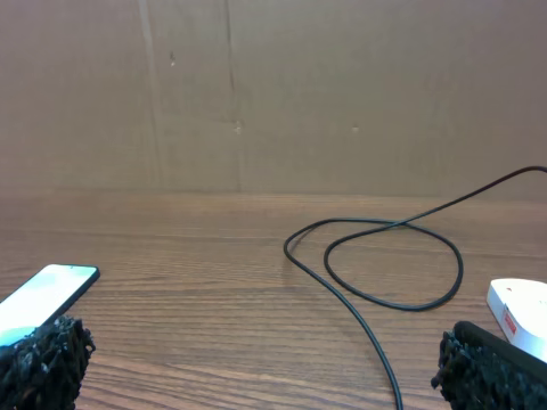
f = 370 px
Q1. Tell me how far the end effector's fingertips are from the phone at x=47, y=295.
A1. 0.399 m

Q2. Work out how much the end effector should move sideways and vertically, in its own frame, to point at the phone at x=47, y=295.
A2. left 0.247 m; down 0.188 m

